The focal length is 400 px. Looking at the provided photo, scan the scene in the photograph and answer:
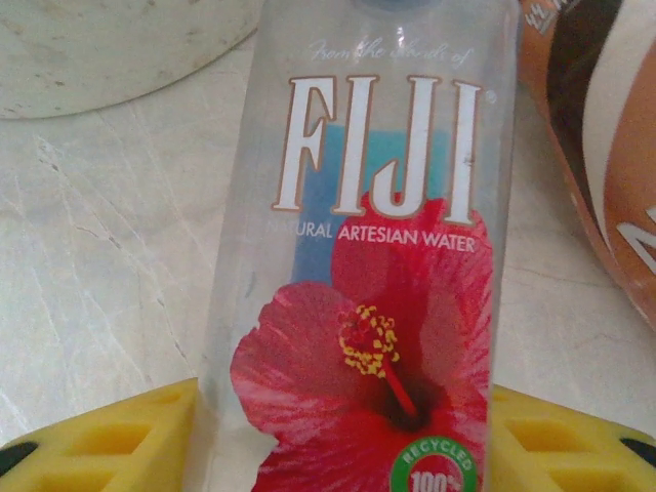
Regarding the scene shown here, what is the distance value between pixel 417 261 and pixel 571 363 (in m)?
0.08

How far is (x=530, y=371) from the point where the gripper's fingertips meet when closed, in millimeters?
62

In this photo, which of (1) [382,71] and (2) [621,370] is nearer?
(1) [382,71]

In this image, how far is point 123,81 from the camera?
11.6 cm

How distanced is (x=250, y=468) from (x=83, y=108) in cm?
11.9

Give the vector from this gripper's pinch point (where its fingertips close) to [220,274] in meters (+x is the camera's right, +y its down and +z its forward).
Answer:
(-0.030, -0.027, 0.025)

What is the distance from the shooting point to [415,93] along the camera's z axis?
7.1cm

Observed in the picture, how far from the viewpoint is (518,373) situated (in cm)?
11.4

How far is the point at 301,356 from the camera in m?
0.07

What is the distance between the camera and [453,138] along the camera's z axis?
0.07 m

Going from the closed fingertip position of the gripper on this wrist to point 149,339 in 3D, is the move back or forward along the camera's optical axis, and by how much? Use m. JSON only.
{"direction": "forward", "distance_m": 0.026}

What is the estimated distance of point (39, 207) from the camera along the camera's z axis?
0.412 feet

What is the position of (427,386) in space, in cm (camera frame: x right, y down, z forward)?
(1.7, 2.2, 6.3)

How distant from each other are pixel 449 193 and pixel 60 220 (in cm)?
11.8

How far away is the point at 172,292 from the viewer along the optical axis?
0.395 ft

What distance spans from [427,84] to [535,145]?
69mm

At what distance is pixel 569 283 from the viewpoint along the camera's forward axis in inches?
4.59

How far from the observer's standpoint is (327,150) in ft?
0.23

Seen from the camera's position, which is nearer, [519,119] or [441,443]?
[441,443]

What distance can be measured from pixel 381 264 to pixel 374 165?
1.7 centimetres

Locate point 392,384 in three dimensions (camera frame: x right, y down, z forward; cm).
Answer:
(1.1, 2.2, 6.3)

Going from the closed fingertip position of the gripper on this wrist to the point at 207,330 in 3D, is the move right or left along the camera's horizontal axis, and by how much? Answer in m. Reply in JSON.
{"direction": "left", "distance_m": 0.034}

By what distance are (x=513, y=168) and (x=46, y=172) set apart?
5.75 inches

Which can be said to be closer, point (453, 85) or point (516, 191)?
point (453, 85)

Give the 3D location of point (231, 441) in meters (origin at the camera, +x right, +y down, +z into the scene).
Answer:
(-0.015, 0.031, 0.065)
